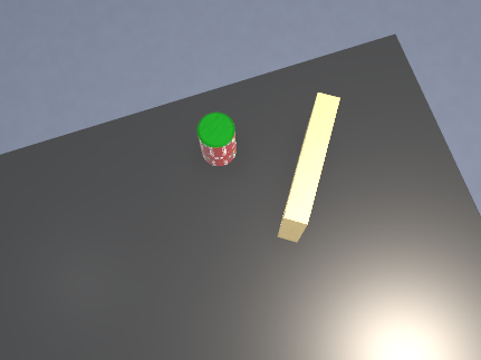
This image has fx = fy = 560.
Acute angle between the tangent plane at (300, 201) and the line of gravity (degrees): 90°
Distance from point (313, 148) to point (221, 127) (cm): 17.1 cm
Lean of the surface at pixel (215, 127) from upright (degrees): 90°
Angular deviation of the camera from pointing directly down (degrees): 15°
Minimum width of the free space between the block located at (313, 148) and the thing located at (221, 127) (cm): 11.8 cm
